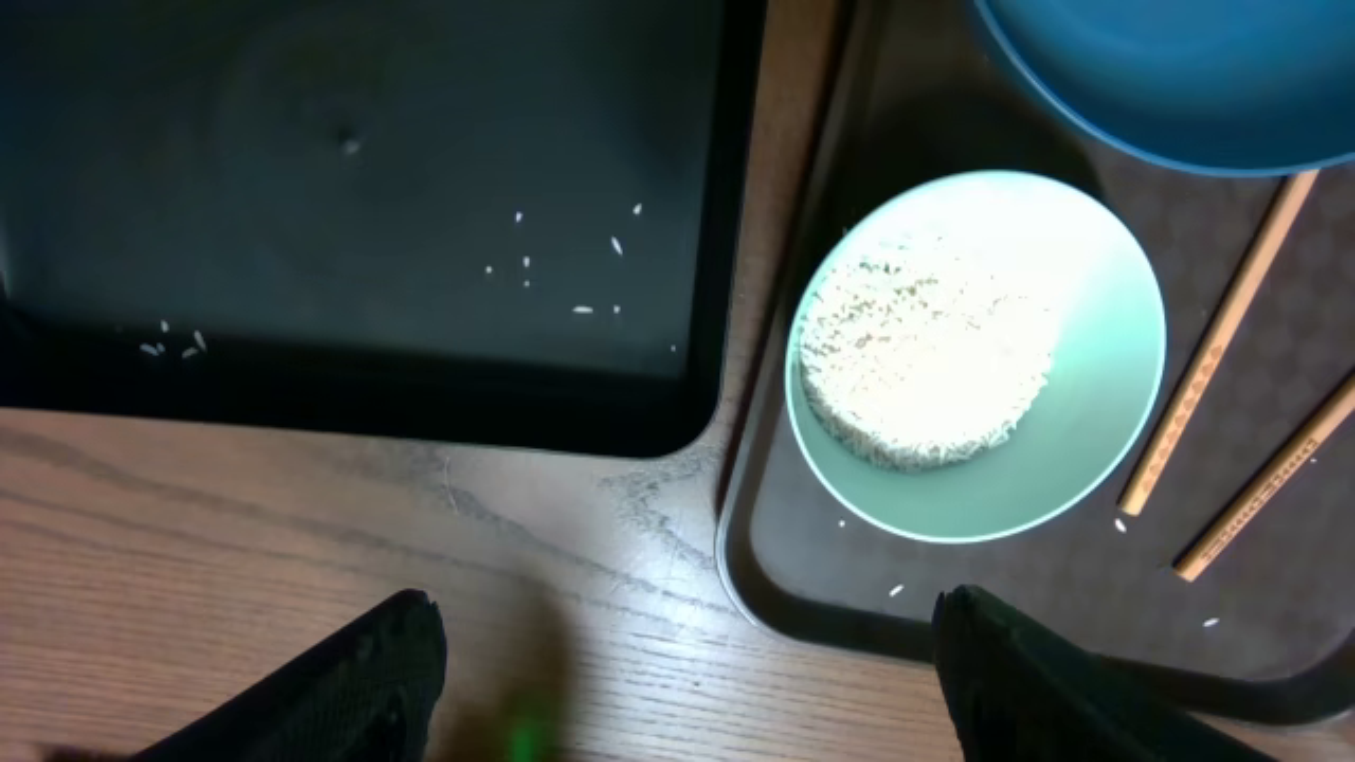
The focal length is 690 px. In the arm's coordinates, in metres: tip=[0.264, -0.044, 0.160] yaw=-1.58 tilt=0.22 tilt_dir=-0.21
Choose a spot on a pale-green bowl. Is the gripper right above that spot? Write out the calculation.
Pale-green bowl: at (970, 500)
Spot straight below the gripper: (661, 364)
Error right in the picture ≈ 0.110 m
Error up in the picture ≈ -0.044 m
Picture right, in the arm's axes = (cos(yaw), sin(yaw)) = (cos(-1.58), sin(-1.58)) = (-0.009, -1.000)
Picture up, in the arm's axes = (-sin(yaw), cos(yaw)) = (1.000, -0.009)
Move = error right × picture right + error up × picture up = 0.110 × (-0.009, -1.000) + (-0.044) × (1.000, -0.009) = (-0.045, -0.110) m
New position = tip + move = (0.264, -0.044) + (-0.045, -0.110) = (0.219, -0.154) m
Length of the move = √((-0.045)² + (-0.110)²) = 0.119 m
Lined up (within 0.02 m)? 0.119 ≥ 0.02, so no
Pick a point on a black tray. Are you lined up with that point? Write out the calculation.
Black tray: at (280, 159)
Spot straight below the gripper: (661, 364)
Error right in the picture ≈ -0.132 m
Error up in the picture ≈ 0.073 m
Picture right, in the arm's axes = (cos(yaw), sin(yaw)) = (cos(-1.58), sin(-1.58)) = (-0.009, -1.000)
Picture up, in the arm's axes = (-sin(yaw), cos(yaw)) = (1.000, -0.009)
Move = error right × picture right + error up × picture up = -0.132 × (-0.009, -1.000) + 0.073 × (1.000, -0.009) = (0.074, 0.131) m
New position = tip + move = (0.264, -0.044) + (0.074, 0.131) = (0.338, 0.087) m
Length of the move = √(0.074² + 0.131²) = 0.150 m
Lined up (within 0.02 m)? 0.150 ≥ 0.02, so no
